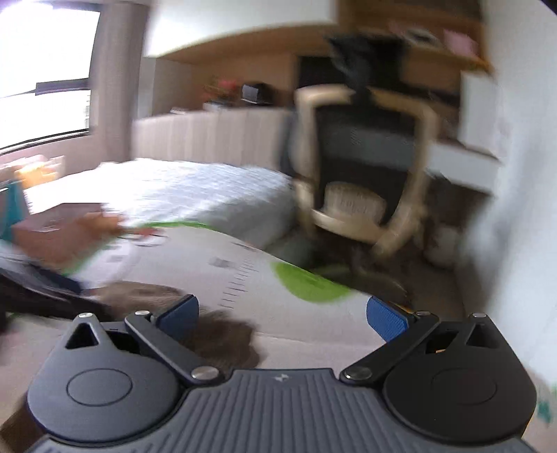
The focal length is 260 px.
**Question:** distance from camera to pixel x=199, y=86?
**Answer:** 189 cm

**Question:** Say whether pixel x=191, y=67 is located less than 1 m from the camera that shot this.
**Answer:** No

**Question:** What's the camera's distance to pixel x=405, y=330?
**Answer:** 7 cm

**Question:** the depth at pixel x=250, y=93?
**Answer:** 169 cm

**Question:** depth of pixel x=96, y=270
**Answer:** 31 cm

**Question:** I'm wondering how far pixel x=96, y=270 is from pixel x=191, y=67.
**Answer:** 223 cm

